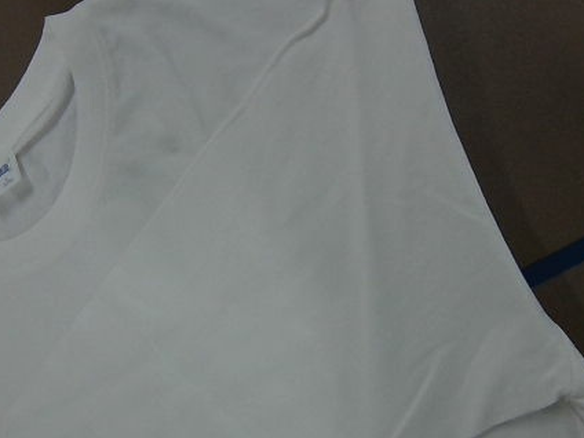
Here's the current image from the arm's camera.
**Question:** Depth check: is the surface at [464, 99] in front of the surface at [101, 130] from the camera's point of view? (Y/N)
**Answer:** Y

**Question:** Is the camera more than 0.55 metres away from the surface at [296, 321]? (Y/N)
**Answer:** N

**Question:** Checking: how far is the surface at [171, 287] from my camera right now (m)?
**Answer:** 0.365 metres

**Question:** Find how much deeper the surface at [26, 46] is than the surface at [492, 79] in this image. I need it in m.
**Answer:** 0.102 metres

